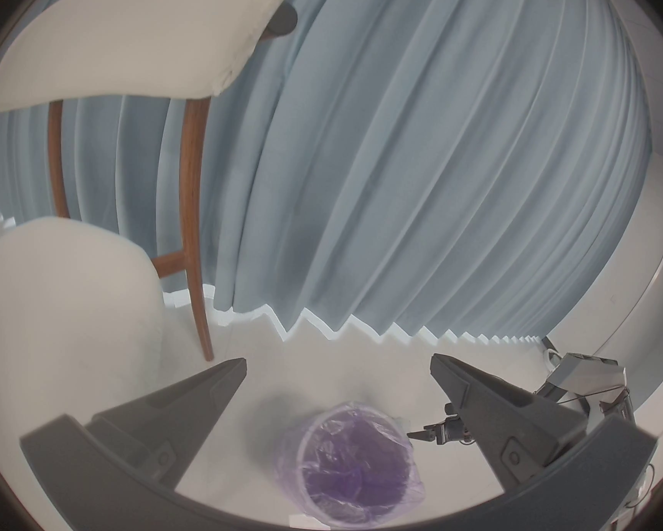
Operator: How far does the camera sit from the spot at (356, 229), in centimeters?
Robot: It's 57.2 centimeters away.
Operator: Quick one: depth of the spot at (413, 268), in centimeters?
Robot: Maybe 65.2 centimeters.
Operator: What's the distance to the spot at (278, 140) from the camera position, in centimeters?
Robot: The depth is 34.6 centimeters.
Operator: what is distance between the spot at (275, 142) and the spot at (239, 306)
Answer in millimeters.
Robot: Roughly 506 millimeters in a straight line.
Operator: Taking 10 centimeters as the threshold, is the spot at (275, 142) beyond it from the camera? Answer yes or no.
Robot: Yes
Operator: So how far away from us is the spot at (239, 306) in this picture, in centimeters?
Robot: About 62.1 centimeters from the camera.
